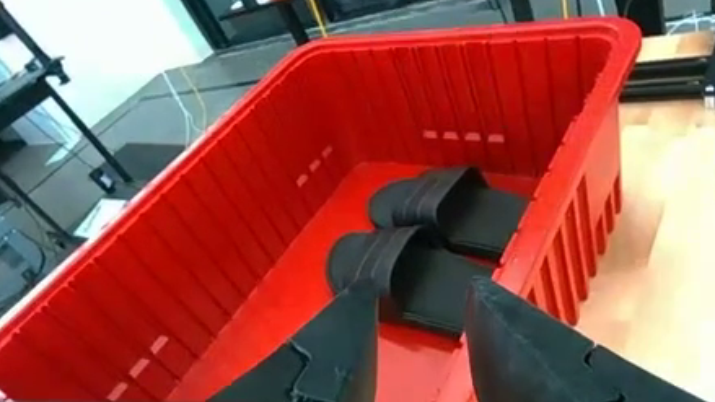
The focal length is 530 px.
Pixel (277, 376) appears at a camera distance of 2.6 inches.
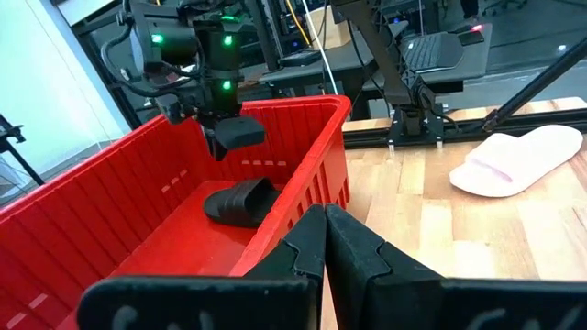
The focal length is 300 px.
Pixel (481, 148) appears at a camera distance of 21.5 inches.
